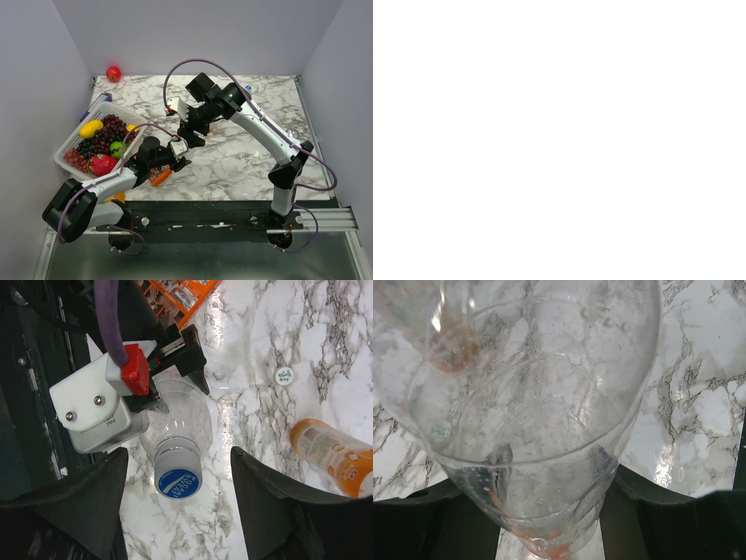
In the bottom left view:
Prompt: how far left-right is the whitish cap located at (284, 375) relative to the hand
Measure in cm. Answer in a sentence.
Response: The lateral move that lines the hand up with the whitish cap located at (284, 375) is 16.0 centimetres right.

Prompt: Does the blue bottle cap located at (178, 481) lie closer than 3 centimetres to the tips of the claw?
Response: Yes.

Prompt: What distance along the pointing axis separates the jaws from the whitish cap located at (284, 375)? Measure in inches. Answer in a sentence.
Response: The axial distance from the jaws to the whitish cap located at (284, 375) is 8.1 inches.

